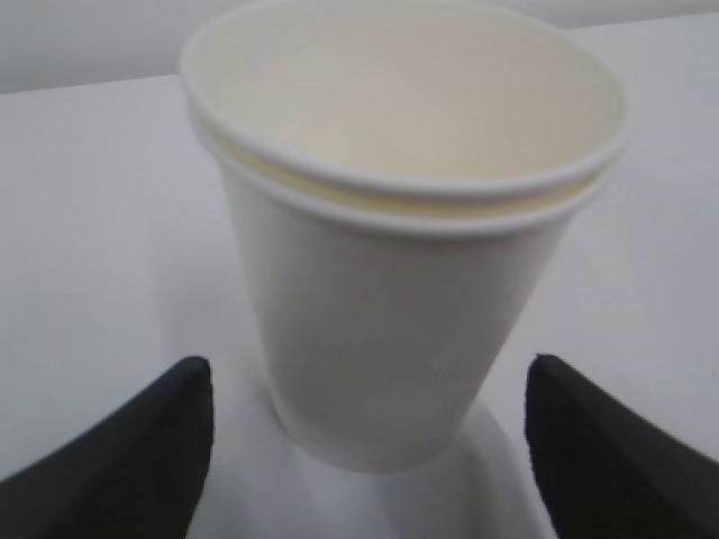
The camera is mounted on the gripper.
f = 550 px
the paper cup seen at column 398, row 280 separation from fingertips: 5cm.
